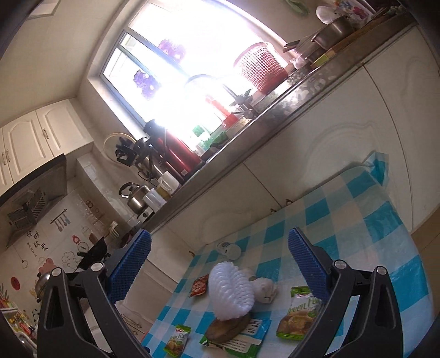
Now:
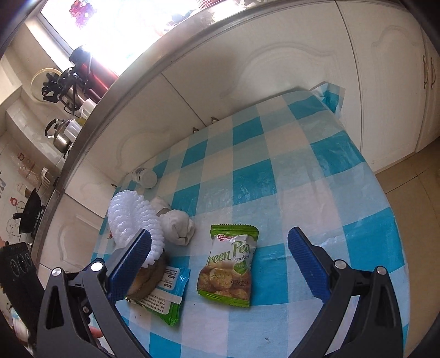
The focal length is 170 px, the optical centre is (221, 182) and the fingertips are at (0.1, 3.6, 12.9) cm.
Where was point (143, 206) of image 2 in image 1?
[239, 274]
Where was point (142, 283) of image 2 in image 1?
[229, 330]
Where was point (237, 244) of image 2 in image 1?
[311, 298]
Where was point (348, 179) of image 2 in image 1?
[389, 241]
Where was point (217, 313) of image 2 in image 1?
[288, 348]
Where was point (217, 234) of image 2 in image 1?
[296, 293]
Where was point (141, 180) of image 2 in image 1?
[228, 253]
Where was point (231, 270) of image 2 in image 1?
[305, 316]
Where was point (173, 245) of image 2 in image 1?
[258, 303]
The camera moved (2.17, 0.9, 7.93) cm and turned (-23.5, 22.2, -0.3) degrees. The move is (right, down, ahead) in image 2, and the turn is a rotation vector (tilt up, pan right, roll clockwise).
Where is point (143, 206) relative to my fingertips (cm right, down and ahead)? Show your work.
Same point in image 1: (239, 274)
Lens distortion: too large to triangulate
Estimated depth ~ 18.2 cm
Right of the camera ~ -9.1 cm
Down from the camera ~ 2.8 cm
From the fingertips = (right, down, depth) - fingertips = (-9.1, 2.8, 18.2) - (0.1, 3.6, 12.9) = (-9.2, -0.8, 5.3) cm
Would closing now pinch that exact spot? no
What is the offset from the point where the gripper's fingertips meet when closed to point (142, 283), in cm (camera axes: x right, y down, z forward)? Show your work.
Same point in image 1: (229, 330)
Lens distortion: too large to triangulate
Estimated depth ~ 15.9 cm
Right of the camera ~ -9.2 cm
Down from the camera ~ 11.9 cm
From the fingertips = (right, down, depth) - fingertips = (-9.2, 11.9, 15.9) - (0.1, 3.6, 12.9) = (-9.3, 8.3, 3.0) cm
Would closing now pinch that exact spot? no
